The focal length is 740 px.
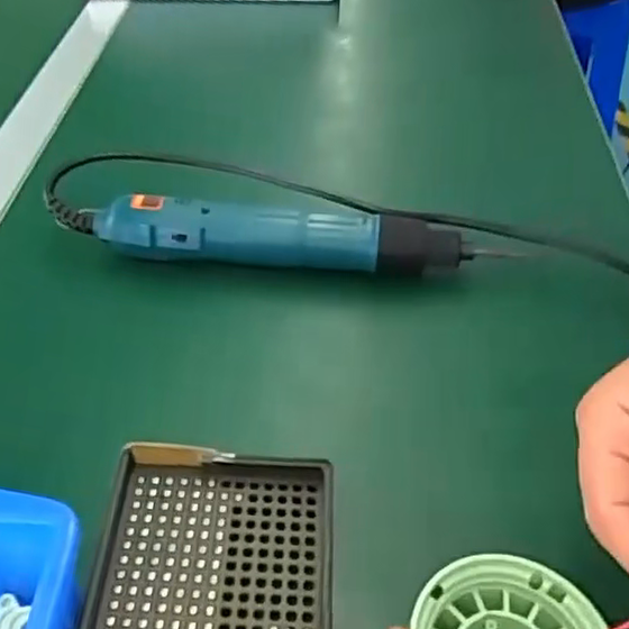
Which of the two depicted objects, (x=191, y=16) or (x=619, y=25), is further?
(x=619, y=25)

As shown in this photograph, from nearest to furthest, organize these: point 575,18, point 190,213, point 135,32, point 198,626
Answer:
point 198,626, point 190,213, point 135,32, point 575,18

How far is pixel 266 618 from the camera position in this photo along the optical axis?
0.273 m

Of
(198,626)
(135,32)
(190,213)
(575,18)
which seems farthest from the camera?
(575,18)

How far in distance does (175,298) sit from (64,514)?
0.192 m

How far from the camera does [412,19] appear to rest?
28.41 inches

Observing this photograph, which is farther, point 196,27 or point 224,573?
point 196,27

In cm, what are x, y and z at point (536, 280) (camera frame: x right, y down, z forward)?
(12.2, -1.9, 41.4)

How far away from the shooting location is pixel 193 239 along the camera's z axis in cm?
40.9

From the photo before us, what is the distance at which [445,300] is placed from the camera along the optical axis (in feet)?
1.371

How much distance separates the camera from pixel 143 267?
1.390ft

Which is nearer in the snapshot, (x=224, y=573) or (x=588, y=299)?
(x=224, y=573)

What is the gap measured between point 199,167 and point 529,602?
302 mm

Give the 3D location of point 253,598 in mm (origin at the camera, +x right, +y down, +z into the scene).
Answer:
(-23, 108, 279)

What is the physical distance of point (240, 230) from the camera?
1.349 ft

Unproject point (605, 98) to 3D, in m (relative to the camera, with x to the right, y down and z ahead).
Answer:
(0.634, -0.473, 1.654)

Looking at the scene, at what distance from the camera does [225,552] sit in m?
0.291

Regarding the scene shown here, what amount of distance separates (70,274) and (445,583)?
29.5 cm

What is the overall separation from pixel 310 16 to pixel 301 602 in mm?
571

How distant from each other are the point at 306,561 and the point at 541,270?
0.215 meters

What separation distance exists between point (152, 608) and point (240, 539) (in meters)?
0.043

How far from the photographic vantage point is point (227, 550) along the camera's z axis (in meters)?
0.292

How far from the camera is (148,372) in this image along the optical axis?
431 millimetres
